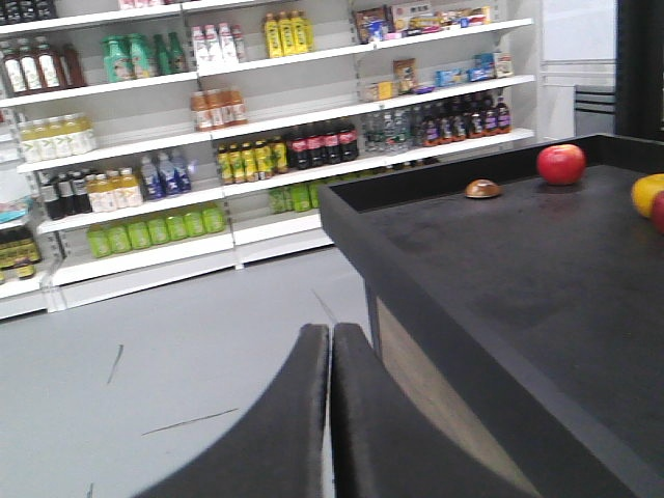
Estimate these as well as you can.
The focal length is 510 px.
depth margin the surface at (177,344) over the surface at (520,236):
1.19 m
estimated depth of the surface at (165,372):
1.90 m
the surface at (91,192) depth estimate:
2.55 m
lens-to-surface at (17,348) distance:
2.27 m
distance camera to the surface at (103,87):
2.39 m
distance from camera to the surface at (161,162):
2.64 m
